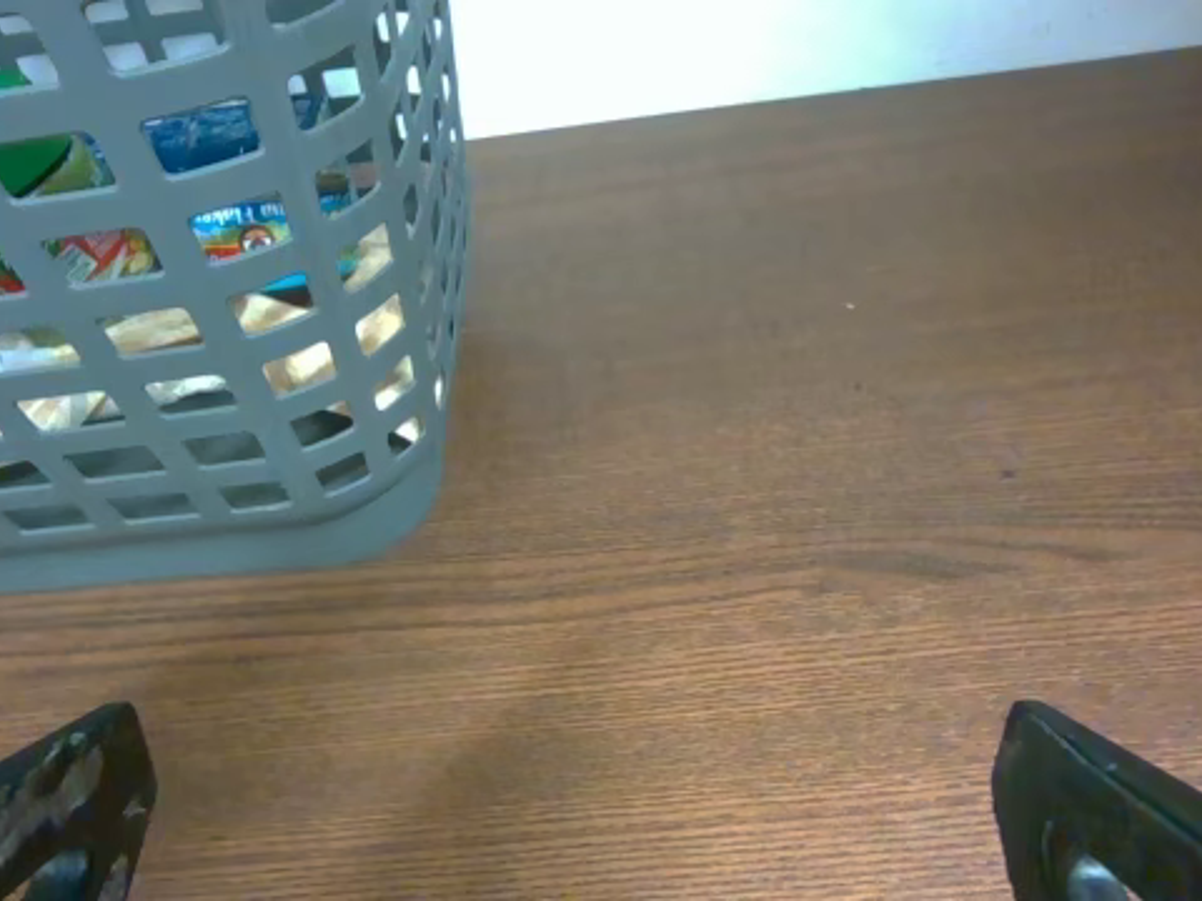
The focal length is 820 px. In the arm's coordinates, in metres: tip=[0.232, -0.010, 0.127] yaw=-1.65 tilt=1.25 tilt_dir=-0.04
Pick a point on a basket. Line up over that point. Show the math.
Basket: pixel (126, 203)
Where the gripper would land: below the image
Offset right in the image ≈ -0.100 m
Offset up in the image ≈ 0.120 m
Image right, in the arm's axes = (cos(yaw), sin(yaw)) = (cos(-1.65), sin(-1.65)) = (-0.079, -0.997)
Image up, in the arm's axes = (-sin(yaw), cos(yaw)) = (0.997, -0.079)
Move = offset right × image right + offset up × image up = -0.100 × (-0.079, -0.997) + 0.120 × (0.997, -0.079) = (0.128, 0.090) m
Target = tip + move = (0.232, -0.010) + (0.128, 0.090) = (0.360, 0.080) m
Distance to move = √(0.128² + 0.090²) = 0.156 m
Already lined up (within 0.02 m)? 0.156 ≥ 0.02, so no
